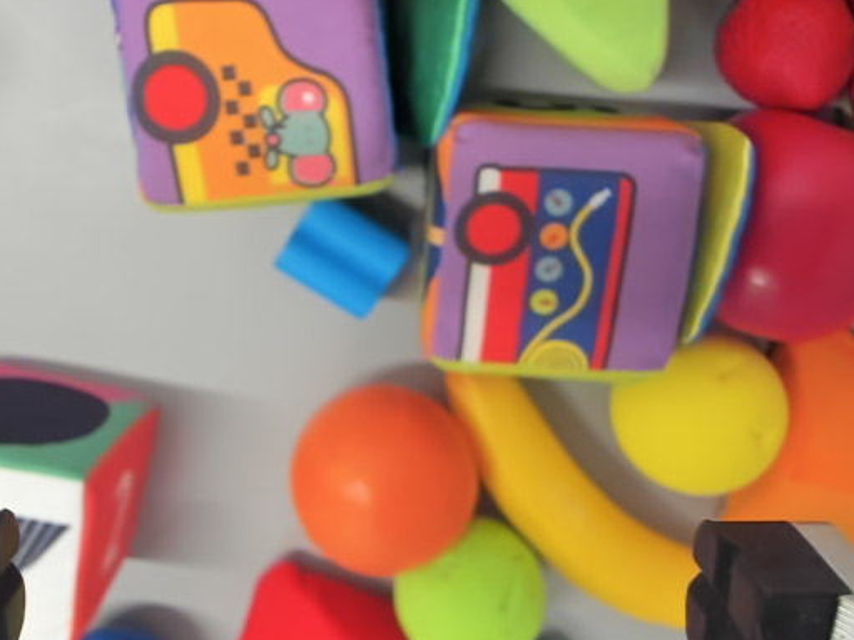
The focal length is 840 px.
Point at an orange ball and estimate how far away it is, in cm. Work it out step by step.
Location: (385, 463)
Endpoints: (342, 395), (426, 562)
Size in the image = sqrt((426 - 342)^2 + (562 - 395)^2) = 187 px
Actual size ≈ 6.8 cm
Depth = focal length * actual size / size in the image = 840 * 6.8 / 187 = 30.5 cm
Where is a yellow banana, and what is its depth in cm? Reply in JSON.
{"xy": [619, 562], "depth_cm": 33.8}
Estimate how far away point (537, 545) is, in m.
0.347
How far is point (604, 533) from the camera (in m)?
0.337
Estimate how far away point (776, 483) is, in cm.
32.1
